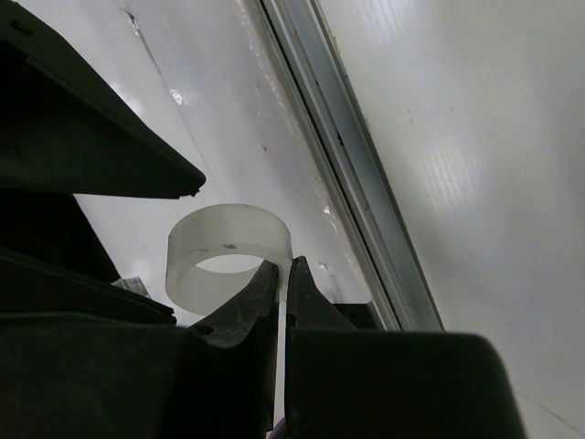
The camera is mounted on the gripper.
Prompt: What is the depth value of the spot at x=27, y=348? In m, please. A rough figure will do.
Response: 0.03

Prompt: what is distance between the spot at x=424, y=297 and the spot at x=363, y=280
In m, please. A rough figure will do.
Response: 0.06

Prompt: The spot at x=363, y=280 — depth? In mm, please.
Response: 333

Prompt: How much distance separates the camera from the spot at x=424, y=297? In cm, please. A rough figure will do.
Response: 31

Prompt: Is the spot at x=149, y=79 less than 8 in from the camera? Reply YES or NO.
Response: NO.

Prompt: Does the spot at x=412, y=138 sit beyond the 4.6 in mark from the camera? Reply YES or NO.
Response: YES.

